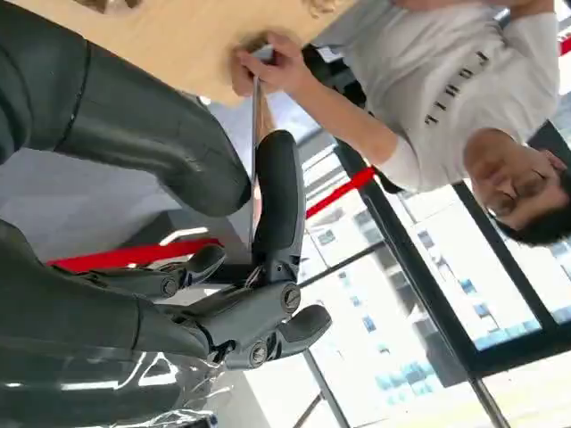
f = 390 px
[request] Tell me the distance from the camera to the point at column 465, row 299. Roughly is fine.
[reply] about 3.3 m
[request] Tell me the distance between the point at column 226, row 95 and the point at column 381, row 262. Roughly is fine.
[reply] about 3.2 m
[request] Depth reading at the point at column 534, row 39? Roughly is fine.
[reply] about 0.9 m
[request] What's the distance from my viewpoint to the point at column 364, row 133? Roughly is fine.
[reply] about 0.8 m
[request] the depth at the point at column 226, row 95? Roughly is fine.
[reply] about 0.7 m
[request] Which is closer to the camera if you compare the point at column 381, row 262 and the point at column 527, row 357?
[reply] the point at column 527, row 357
